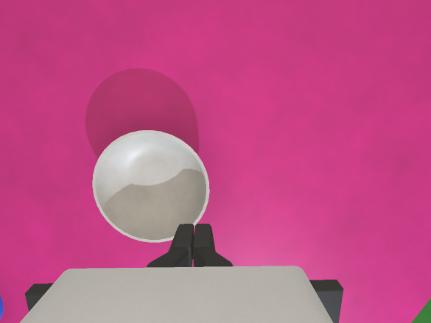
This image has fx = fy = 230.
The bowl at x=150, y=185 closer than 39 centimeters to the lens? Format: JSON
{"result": true}
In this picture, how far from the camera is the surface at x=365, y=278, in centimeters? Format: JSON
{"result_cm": 27.8}
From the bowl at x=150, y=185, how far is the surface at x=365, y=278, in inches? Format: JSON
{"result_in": 10.9}
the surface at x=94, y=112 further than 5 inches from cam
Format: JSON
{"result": true}
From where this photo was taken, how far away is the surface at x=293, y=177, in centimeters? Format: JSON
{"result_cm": 25.3}
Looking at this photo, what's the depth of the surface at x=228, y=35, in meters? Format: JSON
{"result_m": 0.223}
